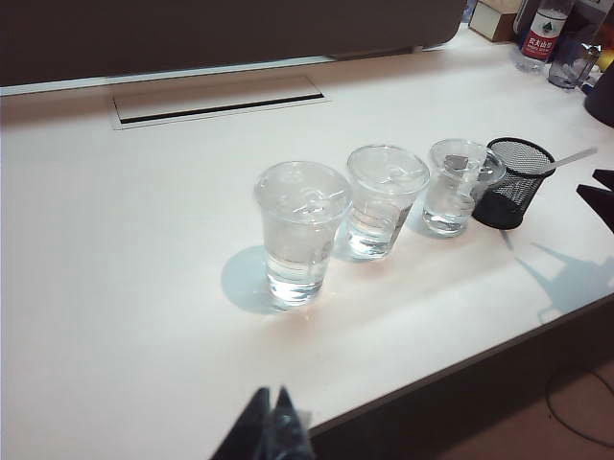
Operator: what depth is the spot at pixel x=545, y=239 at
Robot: 0.628 meters
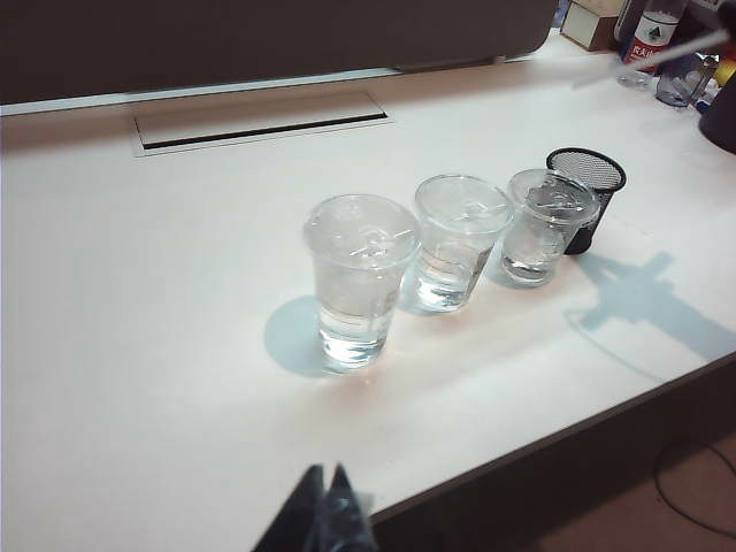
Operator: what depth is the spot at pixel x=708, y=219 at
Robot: 0.747 meters
